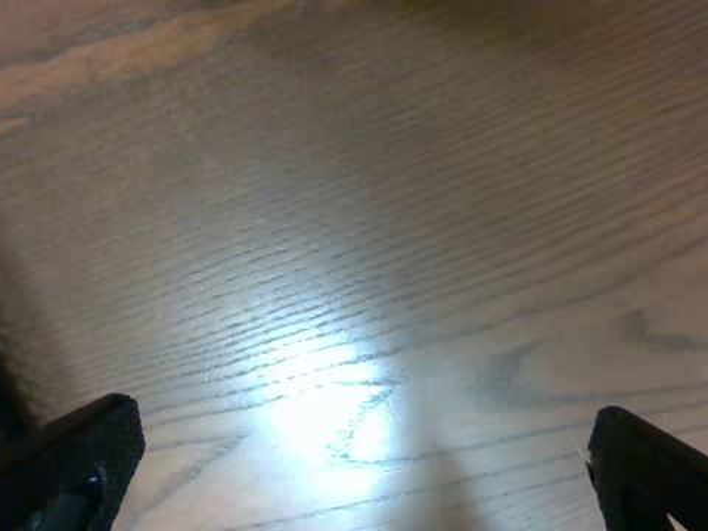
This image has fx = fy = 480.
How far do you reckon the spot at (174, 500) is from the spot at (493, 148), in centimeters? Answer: Close to 25.6 centimeters.
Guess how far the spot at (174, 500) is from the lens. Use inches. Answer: Estimated at 10.7 inches.
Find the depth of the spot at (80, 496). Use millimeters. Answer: I'd estimate 80 millimeters.
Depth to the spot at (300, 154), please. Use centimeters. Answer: 21.7 centimeters, roughly.
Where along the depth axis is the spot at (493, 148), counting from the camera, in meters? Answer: It's 0.216 meters away.
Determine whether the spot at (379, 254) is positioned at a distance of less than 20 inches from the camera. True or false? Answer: True
